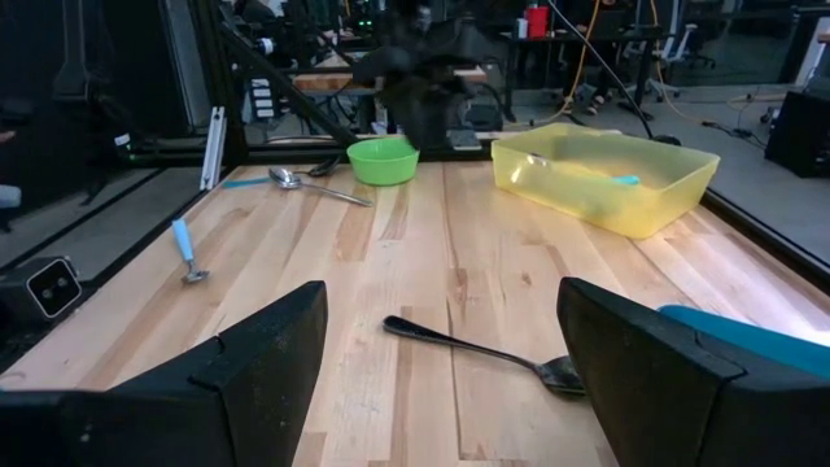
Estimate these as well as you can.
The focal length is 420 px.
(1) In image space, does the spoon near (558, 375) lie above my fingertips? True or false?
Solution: False
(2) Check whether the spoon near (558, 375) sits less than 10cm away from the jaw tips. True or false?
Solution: False
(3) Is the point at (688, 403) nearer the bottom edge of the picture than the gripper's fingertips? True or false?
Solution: True
